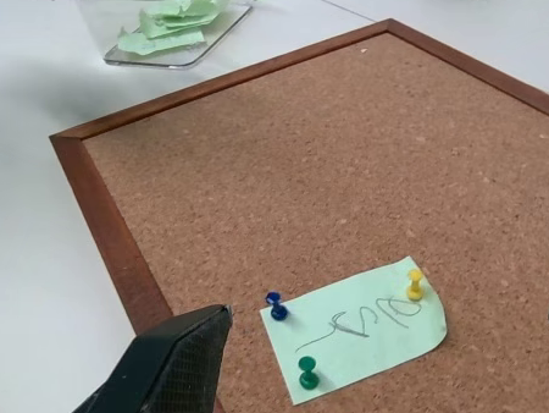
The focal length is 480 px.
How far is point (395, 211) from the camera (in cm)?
25.3
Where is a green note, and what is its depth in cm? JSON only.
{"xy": [358, 326], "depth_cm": 20.6}
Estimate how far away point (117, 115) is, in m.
0.34
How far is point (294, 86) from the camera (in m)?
0.35
